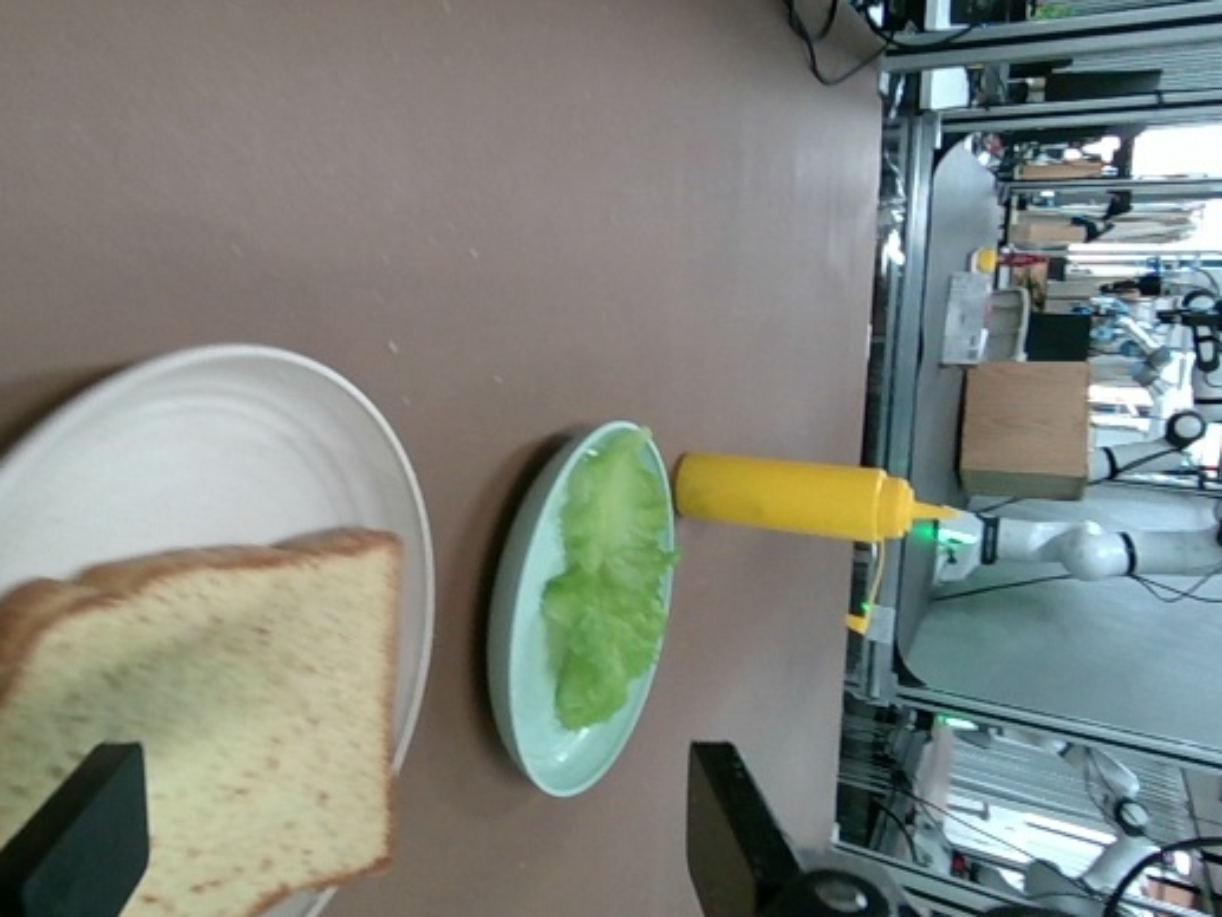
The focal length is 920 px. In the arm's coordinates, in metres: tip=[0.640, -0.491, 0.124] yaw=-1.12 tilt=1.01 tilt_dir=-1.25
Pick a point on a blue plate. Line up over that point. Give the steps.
Blue plate: at (561, 759)
Spot straight below the gripper: (47, 627)
Gap right in the image ≈ 0.284 m
Gap up in the image ≈ -0.192 m
Image right, in the arm's axes = (cos(yaw), sin(yaw)) = (cos(-1.12), sin(-1.12)) = (0.436, -0.900)
Image up, in the arm's axes = (-sin(yaw), cos(yaw)) = (0.900, 0.436)
Move = gap right × image right + gap up × image up = 0.284 × (0.436, -0.900) + (-0.192) × (0.900, 0.436) = (-0.049, -0.339) m
Goal = tip + move = (0.640, -0.491) + (-0.049, -0.339) = (0.591, -0.830) m
Distance to move = √((-0.049)² + (-0.339)²) = 0.343 m
Lined up before the move (within 0.02 m)? 0.343 ≥ 0.02, so no
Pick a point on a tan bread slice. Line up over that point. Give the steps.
Tan bread slice: at (247, 658)
Spot straight below the gripper: (47, 627)
Gap right in the image ≈ 0.054 m
Gap up in the image ≈ -0.029 m
Image right, in the arm's axes = (cos(yaw), sin(yaw)) = (cos(-1.12), sin(-1.12)) = (0.436, -0.900)
Image up, in the arm's axes = (-sin(yaw), cos(yaw)) = (0.900, 0.436)
Move = gap right × image right + gap up × image up = 0.054 × (0.436, -0.900) + (-0.029) × (0.900, 0.436) = (-0.003, -0.061) m
Goal = tip + move = (0.640, -0.491) + (-0.003, -0.061) = (0.637, -0.552) m
Distance to move = √((-0.003)² + (-0.061)²) = 0.061 m
Lined up before the move (within 0.02 m)? 0.061 ≥ 0.02, so no
